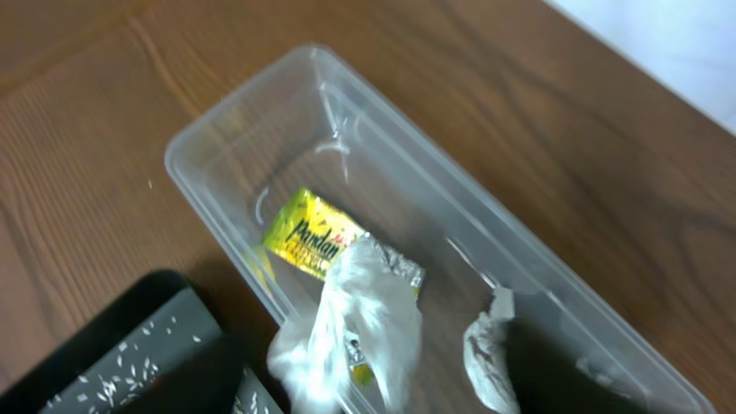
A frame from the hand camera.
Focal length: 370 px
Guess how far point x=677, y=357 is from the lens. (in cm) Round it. about 27 centimetres
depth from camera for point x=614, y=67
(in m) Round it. about 0.35 metres
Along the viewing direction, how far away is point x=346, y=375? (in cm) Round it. about 20 centimetres
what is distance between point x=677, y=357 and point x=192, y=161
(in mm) about 372 millimetres
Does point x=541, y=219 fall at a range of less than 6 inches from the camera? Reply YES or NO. NO
